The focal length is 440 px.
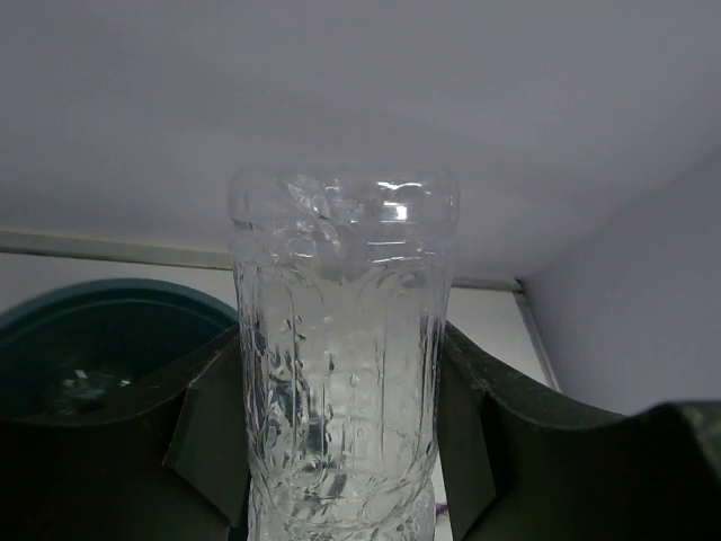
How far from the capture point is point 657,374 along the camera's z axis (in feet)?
2.370

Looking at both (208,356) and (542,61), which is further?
(542,61)

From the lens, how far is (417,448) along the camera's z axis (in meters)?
0.130

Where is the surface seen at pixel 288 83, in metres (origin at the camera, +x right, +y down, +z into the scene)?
(-0.075, -0.194, 0.441)

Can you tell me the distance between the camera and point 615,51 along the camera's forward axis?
1.603 feet

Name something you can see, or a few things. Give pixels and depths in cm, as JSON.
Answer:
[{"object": "bottle", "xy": [344, 351], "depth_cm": 12.4}]

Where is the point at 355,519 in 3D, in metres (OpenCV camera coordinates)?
(-0.002, 0.069, 0.126)

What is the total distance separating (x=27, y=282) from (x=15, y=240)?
60 mm

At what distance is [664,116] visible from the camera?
59.3 centimetres

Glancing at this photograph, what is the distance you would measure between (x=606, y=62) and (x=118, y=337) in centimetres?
57.5

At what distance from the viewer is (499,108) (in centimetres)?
52.5

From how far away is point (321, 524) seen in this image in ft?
0.407

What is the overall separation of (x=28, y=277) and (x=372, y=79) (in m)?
0.460

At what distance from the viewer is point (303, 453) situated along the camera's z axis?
0.395 feet

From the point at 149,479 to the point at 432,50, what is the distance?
18.38 inches

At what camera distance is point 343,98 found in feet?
1.540

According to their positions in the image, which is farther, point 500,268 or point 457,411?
point 500,268

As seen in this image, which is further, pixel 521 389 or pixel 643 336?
pixel 643 336
